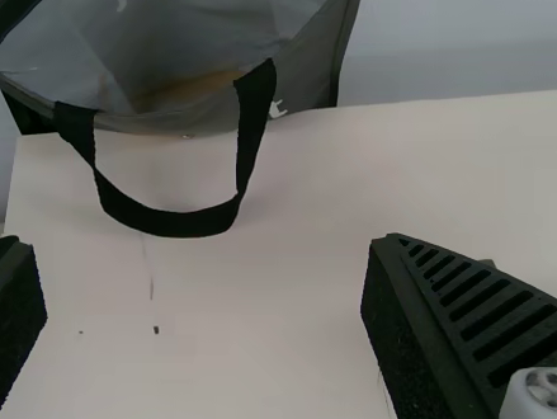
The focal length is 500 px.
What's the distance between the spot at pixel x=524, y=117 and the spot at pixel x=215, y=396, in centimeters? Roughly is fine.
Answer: About 44 centimeters, straight-line.
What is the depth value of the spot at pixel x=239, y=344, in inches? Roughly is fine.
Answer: Somewhere near 15 inches.
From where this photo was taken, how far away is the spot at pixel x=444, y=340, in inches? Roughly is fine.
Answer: I'd estimate 3 inches.
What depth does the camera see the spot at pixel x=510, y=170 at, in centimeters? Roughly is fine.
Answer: The depth is 51 centimeters.
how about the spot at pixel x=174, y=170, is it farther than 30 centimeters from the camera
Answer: yes
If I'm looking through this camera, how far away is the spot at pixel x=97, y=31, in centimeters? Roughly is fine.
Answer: Looks like 49 centimeters.
